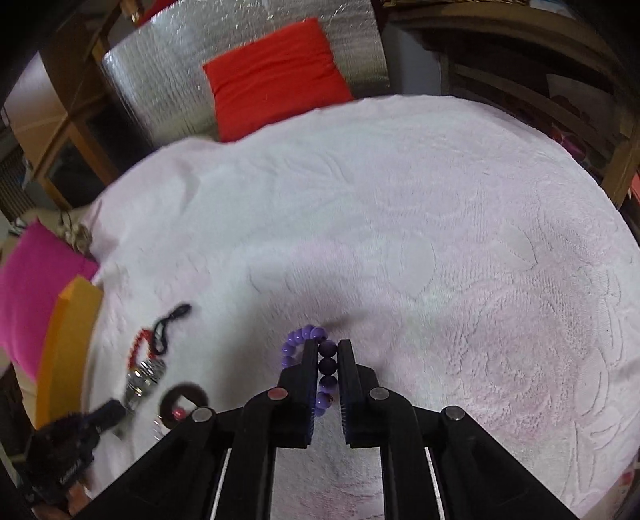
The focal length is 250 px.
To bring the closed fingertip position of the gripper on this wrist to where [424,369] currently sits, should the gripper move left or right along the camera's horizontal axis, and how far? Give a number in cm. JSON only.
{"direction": "right", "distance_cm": 6.2}

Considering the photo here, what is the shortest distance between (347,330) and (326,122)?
40.3 cm

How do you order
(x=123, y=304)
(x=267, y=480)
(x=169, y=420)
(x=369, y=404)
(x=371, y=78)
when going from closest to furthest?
(x=267, y=480), (x=369, y=404), (x=169, y=420), (x=123, y=304), (x=371, y=78)

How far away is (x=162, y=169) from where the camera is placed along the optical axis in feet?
1.432

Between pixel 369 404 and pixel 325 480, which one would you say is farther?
pixel 325 480

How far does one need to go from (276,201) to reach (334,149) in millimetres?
126

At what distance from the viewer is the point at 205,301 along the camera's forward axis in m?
0.218

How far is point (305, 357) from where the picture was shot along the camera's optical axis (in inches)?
4.37

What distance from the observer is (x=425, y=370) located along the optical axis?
13.9 centimetres

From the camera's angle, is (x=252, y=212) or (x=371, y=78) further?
(x=371, y=78)

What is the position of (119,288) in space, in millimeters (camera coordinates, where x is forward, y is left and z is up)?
(296, 332, -11)

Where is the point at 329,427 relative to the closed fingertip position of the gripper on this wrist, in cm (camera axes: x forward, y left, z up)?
(0.6, -0.2, -5.5)

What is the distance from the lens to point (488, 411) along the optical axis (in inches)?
4.40

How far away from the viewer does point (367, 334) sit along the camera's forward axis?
162mm

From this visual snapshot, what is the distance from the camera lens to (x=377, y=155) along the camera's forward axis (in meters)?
0.276

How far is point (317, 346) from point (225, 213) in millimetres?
246

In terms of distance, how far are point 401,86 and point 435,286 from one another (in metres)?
0.965

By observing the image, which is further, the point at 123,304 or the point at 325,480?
the point at 123,304

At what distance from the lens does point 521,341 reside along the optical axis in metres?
0.127

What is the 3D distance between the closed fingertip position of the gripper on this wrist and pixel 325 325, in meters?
0.044

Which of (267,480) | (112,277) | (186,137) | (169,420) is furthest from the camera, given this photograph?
(186,137)

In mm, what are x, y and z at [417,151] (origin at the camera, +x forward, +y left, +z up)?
(264, -118, 164)

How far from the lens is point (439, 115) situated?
0.320m

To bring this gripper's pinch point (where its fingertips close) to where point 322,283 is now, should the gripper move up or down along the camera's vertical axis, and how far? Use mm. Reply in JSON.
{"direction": "up", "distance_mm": 35}

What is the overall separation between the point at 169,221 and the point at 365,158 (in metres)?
0.327

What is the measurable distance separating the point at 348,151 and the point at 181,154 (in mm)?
417

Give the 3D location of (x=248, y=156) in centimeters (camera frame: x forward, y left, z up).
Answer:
(39.0, 13.8, 22.7)
